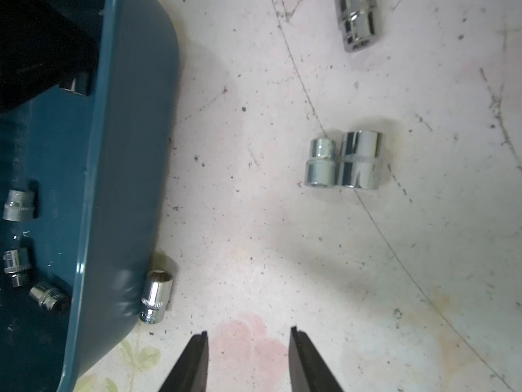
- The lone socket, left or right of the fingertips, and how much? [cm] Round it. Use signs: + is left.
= +6
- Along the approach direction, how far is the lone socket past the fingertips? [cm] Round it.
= 6
